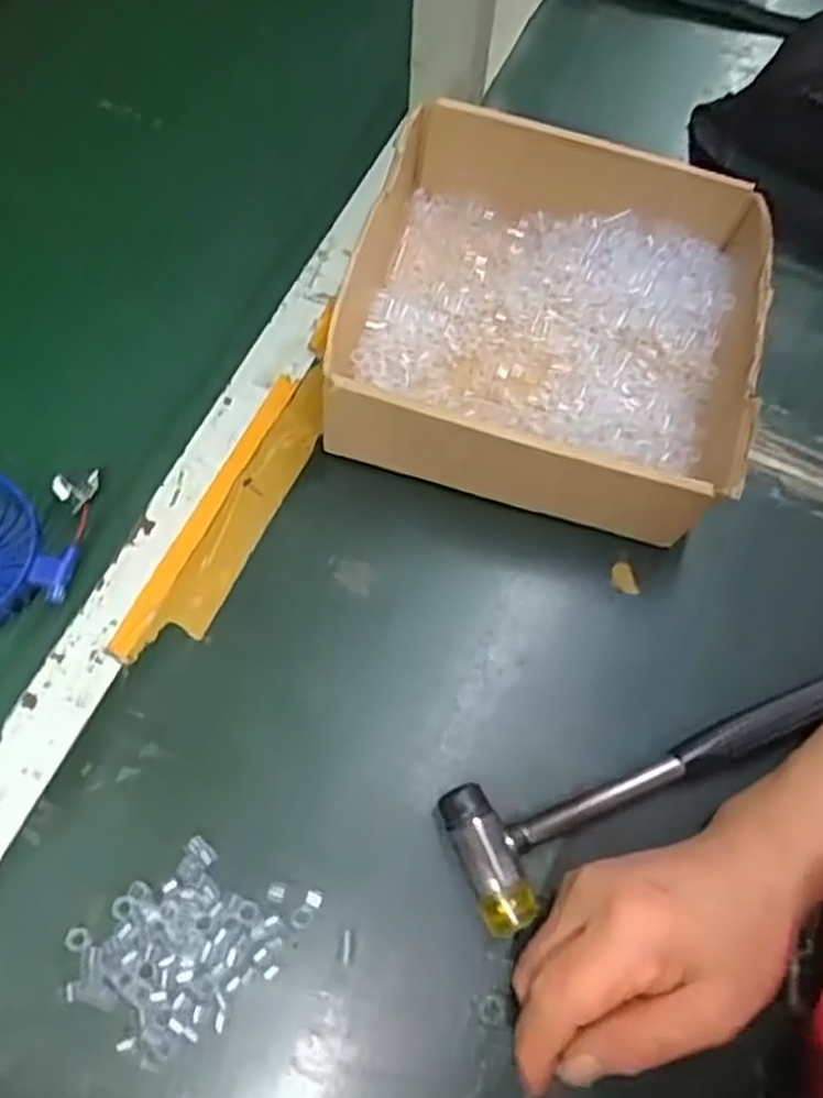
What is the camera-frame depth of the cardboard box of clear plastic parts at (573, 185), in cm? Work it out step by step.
Opposite edges: (337, 295), (757, 411)
True span across the view ≈ 24.6 cm
Apparent span = √((757 - 337)² + (411 - 295)²) = 436 px
Focal length ≈ 850 px
Depth = focal length × true span / apparent span = 850 × 24.6 / 436 = 48.0 cm
